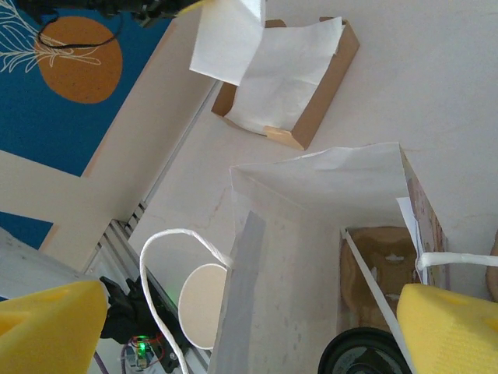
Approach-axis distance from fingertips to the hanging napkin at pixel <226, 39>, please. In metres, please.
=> Around 0.326 m
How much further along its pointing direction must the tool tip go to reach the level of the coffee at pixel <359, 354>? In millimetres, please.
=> Around 92 mm
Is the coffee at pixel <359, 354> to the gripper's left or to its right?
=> Right
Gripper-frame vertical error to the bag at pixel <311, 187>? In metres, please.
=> 0.034 m down
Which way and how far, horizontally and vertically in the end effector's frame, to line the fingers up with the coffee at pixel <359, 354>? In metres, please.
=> 0.090 m right, then 0.161 m down
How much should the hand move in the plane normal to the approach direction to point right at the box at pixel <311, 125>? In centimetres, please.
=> 9.8 cm right, then 6.1 cm down
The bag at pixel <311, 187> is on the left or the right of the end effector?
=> Right
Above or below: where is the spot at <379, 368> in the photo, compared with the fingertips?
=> Below
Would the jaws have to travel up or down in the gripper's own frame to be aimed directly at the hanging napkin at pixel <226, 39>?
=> Up
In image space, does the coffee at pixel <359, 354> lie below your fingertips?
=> Yes
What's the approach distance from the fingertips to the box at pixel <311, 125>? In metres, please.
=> Around 0.420 m
